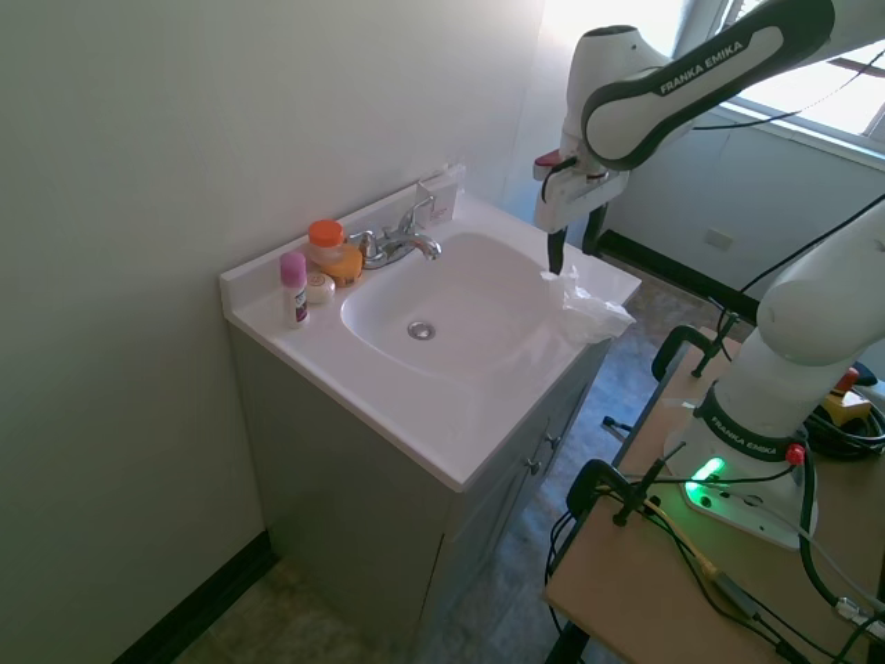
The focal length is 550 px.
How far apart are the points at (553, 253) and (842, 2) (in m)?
0.458
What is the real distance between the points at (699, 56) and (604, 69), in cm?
15.7
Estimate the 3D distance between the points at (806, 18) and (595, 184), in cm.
35.1
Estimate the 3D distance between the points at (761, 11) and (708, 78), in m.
0.067
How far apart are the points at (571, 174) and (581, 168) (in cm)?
1.6
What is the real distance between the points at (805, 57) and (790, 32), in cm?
3.1
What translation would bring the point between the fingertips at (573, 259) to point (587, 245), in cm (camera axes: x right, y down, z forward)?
2.7, -2.6, 1.5
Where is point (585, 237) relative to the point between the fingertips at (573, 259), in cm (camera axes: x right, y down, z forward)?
2.3, -3.9, 0.9
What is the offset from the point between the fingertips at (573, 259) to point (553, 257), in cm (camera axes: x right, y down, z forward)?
-4.1, 0.3, -4.1
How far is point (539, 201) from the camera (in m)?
0.786
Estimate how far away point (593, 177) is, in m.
0.794
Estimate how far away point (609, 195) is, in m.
0.866
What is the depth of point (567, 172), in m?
0.779
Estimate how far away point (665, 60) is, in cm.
67.6
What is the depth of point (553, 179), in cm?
76.4
